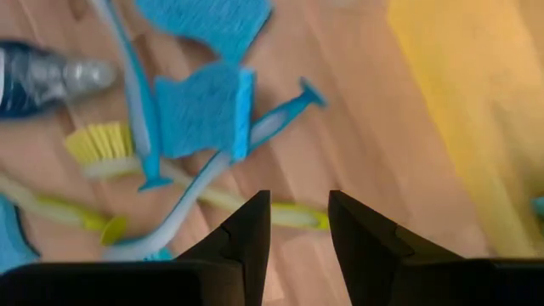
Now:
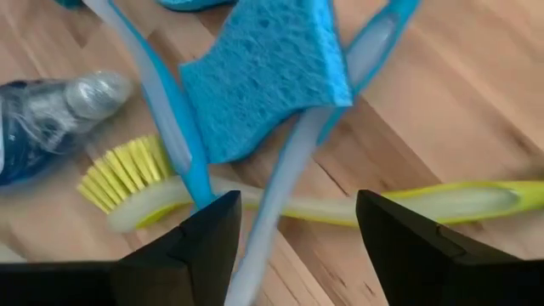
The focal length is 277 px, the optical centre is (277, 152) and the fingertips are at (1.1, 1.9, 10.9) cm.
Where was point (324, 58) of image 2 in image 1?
[235, 133]
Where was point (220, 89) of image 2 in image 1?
[178, 113]
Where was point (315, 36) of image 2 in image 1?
[234, 120]
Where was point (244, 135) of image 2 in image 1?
[186, 148]
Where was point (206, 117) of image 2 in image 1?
[166, 125]
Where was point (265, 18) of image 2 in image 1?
[213, 90]
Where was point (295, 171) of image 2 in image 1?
[213, 175]
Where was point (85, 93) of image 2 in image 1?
[79, 77]
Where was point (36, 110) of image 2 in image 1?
[37, 77]
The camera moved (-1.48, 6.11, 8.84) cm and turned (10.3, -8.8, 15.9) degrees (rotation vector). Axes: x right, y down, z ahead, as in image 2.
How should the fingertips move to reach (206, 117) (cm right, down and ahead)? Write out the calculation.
Match in image 1: (166, 125)
Lens distortion: small
Without the rotation = (166, 125) rotated by (-10.3, 8.8, -15.9) degrees = (216, 199)
Shift in y = 199 - 117 = 82 px
Pixels from centre = 199 - 152 = 47 px
Depth = (focal length * move down - pixels from centre * move ahead) / shift = (277 * 6.11 - 47 * 8.84) / 82 = (1692.47 - 415.48) / 82 = 1276.99 / 82 = 15.6 cm
Right of the camera = (x - centre x) * depth / focal length = (206 - 277) * 15.6 / 277 = -4.0 cm
Down from the camera = (y - centre y) * depth / focal length = (117 - 152) * 15.6 / 277 = -2.0 cm
Offset = (right, down, depth) - fingertips = (-4.0, -2.0, 15.6) - (1.1, 1.9, 10.9) = (-5.1, -3.9, 4.7) cm
Would the fingertips close on that exact spot? no
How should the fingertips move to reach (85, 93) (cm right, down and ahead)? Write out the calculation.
Match in image 1: (79, 77)
Lens distortion: small
Without the rotation = (79, 77) rotated by (-10.3, 8.8, -15.9) degrees = (134, 177)
Shift in y = 177 - 93 = 84 px
Pixels from centre = 177 - 152 = 25 px
Depth = (focal length * move down - pixels from centre * move ahead) / shift = (277 * 6.11 - 25 * 8.84) / 84 = (1692.47 - 221) / 84 = 1471.47 / 84 = 17.5 cm
Right of the camera ≈ -12.3 cm
Down from the camera ≈ -3.7 cm
Offset = (right, down, depth) - fingertips = (-12.3, -3.7, 17.5) - (1.1, 1.9, 10.9) = (-13.4, -5.6, 6.6) cm
Would the fingertips close on that exact spot? no
